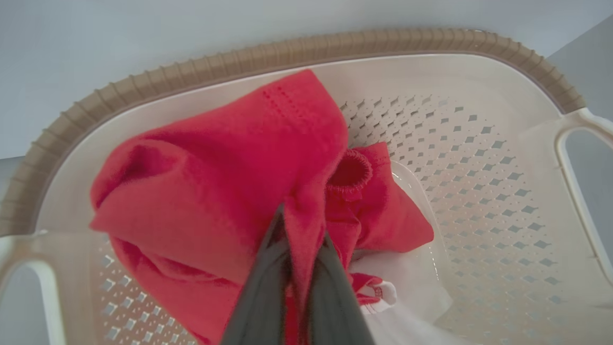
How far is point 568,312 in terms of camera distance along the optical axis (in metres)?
0.143

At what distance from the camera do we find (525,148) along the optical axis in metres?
0.152

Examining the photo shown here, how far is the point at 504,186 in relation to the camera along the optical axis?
0.167 meters

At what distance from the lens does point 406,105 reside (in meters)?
0.173

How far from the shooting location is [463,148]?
181 millimetres

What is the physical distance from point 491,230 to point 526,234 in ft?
0.072

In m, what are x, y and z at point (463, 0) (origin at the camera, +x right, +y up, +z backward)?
(0.082, 0.090, -0.132)

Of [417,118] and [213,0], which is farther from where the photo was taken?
[417,118]

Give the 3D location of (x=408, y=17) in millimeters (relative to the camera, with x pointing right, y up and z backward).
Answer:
(55, 83, -136)

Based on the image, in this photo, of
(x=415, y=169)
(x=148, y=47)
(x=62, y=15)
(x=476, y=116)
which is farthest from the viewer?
(x=415, y=169)

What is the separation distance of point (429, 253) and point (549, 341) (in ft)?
0.291

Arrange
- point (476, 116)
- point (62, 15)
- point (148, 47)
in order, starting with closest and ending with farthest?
1. point (62, 15)
2. point (148, 47)
3. point (476, 116)

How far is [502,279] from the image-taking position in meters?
0.178

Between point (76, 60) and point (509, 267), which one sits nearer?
point (76, 60)

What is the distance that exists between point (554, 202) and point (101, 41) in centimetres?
24.9

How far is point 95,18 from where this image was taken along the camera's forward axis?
96mm

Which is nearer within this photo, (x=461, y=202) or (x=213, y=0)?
(x=213, y=0)

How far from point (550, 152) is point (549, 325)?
0.102 metres

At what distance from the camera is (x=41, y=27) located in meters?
0.093

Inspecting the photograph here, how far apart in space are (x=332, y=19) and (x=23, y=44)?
0.459ft

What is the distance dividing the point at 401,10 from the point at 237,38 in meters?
0.085

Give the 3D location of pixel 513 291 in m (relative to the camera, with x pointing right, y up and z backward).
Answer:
(0.137, -0.078, -0.172)

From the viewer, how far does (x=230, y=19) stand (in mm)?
113
